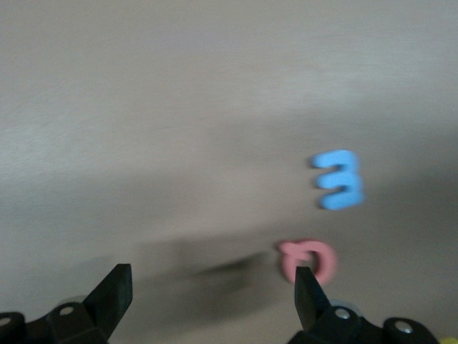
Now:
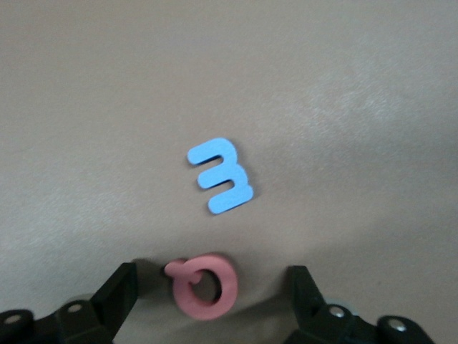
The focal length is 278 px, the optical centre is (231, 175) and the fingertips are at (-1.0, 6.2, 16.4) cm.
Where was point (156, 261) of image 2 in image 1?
[272, 238]
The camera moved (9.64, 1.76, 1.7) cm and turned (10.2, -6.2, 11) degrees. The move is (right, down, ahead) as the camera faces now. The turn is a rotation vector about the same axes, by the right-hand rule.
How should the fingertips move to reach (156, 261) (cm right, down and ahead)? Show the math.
Same point in image 1: (272, 238)
Lens distortion: small
Without the rotation = (272, 238) rotated by (-10.2, 6.2, -11) degrees = (324, 282)
Disparity in x = 324 - 156 = 168 px
Pixels from centre = 324 - 231 = 93 px
Depth = (focal length * move right - pixels from centre * move ahead) / disparity = (278 * 9.64 - 93 * 1.7) / 168 = (2679.92 - 158.1) / 168 = 2521.82 / 168 = 15.0 cm
Right of the camera = (x - centre x) * depth / focal length = (156 - 231) * 15.0 / 278 = -4.0 cm
Down from the camera = (y - centre y) * depth / focal length = (261 - 175) * 15.0 / 278 = 4.6 cm
Offset = (right, down, depth) - fingertips = (-4.0, 4.6, 15.0) - (-1.0, 6.2, 16.4) = (-3.0, -1.6, -1.4) cm
Would the fingertips close on that exact spot? maybe
